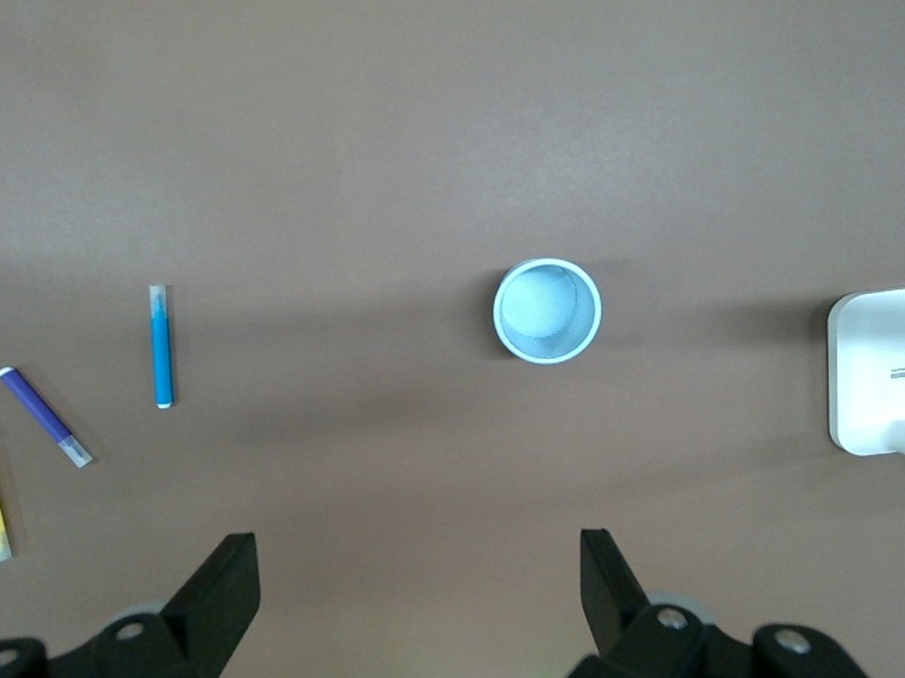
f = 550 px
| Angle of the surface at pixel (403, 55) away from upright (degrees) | 90 |
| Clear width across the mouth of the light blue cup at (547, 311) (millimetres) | 82 |
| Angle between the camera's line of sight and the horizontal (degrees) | 78 |
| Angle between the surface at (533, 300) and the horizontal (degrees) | 1 |
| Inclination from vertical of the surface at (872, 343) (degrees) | 89 |
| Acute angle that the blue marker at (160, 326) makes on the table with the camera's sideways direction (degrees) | 89 |
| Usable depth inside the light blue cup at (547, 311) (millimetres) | 91 |
